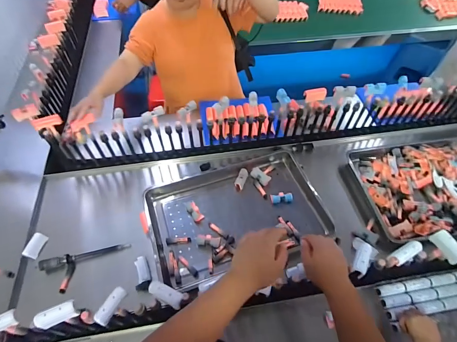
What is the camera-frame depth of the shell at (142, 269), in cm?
87.7
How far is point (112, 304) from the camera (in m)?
0.59
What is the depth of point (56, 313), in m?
0.57
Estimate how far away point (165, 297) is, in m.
0.60
